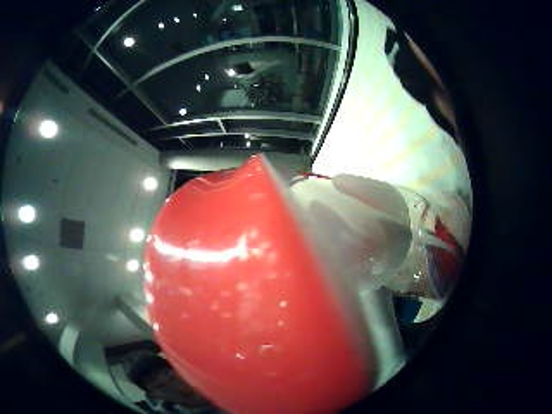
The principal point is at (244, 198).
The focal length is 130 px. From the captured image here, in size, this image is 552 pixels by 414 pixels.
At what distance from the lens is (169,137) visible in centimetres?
255.0

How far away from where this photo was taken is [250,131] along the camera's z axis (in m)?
2.359

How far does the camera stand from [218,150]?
2712 millimetres

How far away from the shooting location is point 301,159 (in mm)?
2548

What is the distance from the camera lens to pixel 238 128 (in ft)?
7.833

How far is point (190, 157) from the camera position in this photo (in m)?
2.798

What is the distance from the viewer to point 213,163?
2750 mm

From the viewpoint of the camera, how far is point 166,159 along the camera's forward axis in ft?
9.549
